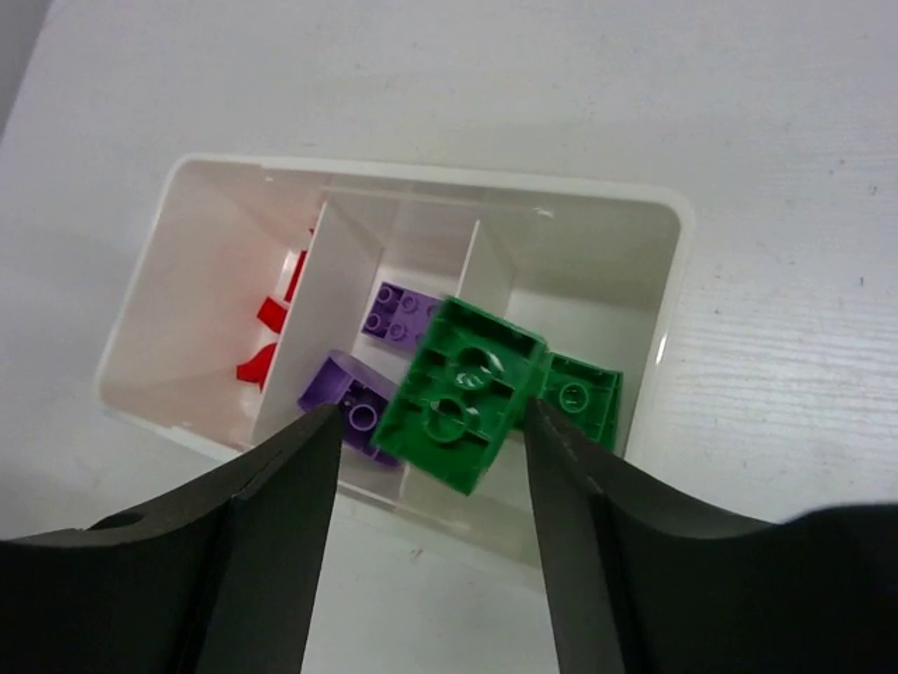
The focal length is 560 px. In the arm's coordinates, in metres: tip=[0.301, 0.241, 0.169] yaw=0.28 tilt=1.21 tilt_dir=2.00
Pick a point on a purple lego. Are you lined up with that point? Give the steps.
Purple lego: at (400, 315)
Spot straight below the gripper: (487, 434)
Error right in the image ≈ -0.070 m
Error up in the image ≈ 0.076 m
Image right, in the arm's axes = (cos(yaw), sin(yaw)) = (cos(0.28), sin(0.28)) = (0.961, 0.276)
Image up, in the arm's axes = (-sin(yaw), cos(yaw)) = (-0.276, 0.961)
Move = error right * image right + error up * image up = -0.070 * (0.961, 0.276) + 0.076 * (-0.276, 0.961) = (-0.088, 0.054) m
Target = tip + move = (0.301, 0.241) + (-0.088, 0.054) = (0.213, 0.295) m
Length of the move = sqrt((-0.088)^2 + 0.054^2) = 0.103 m
Lined up (within 0.02 m)? 0.103 >= 0.02, so no
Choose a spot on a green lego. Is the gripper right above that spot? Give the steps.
Green lego: at (446, 420)
Spot straight below the gripper: (487, 434)
Error right in the image ≈ -0.015 m
Error up in the image ≈ 0.006 m
Image right, in the arm's axes = (cos(yaw), sin(yaw)) = (cos(0.28), sin(0.28)) = (0.961, 0.276)
Image up, in the arm's axes = (-sin(yaw), cos(yaw)) = (-0.276, 0.961)
Move = error right * image right + error up * image up = -0.015 * (0.961, 0.276) + 0.006 * (-0.276, 0.961) = (-0.016, 0.002) m
Target = tip + move = (0.301, 0.241) + (-0.016, 0.002) = (0.285, 0.243) m
Length of the move = sqrt((-0.016)^2 + 0.002^2) = 0.016 m
Lined up (within 0.02 m)? 0.016 < 0.02, so yes
